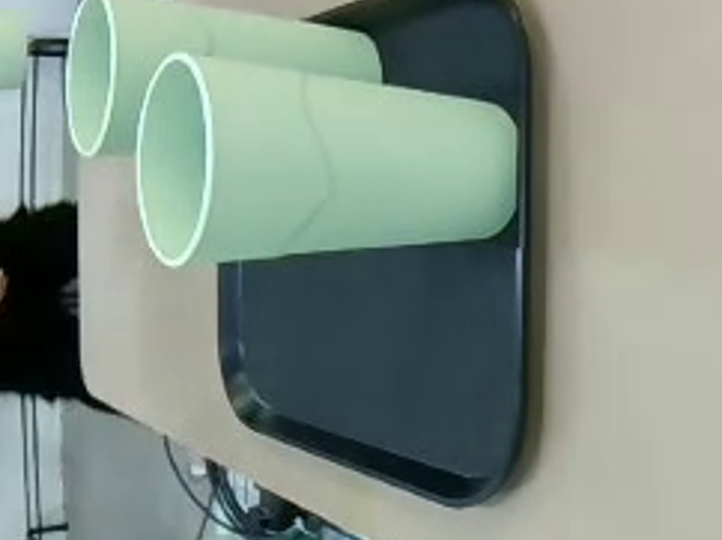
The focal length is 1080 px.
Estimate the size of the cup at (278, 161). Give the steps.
Physical size: about 17.0 cm
Endpoints: (138, 161), (517, 161)
Apparent size = 517 - 138 = 379 px
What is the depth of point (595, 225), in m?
0.46
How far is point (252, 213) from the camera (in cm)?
41.5
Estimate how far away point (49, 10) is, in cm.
386.8
